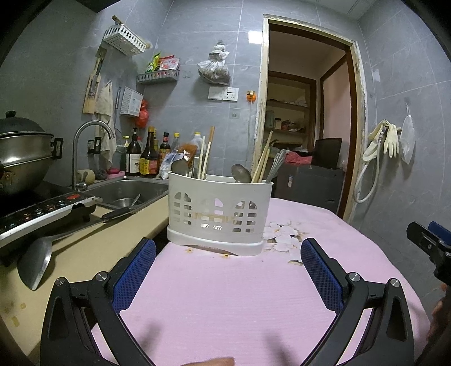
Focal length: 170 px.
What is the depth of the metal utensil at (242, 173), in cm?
30.4
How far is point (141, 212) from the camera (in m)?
0.401
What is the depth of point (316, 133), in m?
1.951
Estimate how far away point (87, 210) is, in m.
0.278
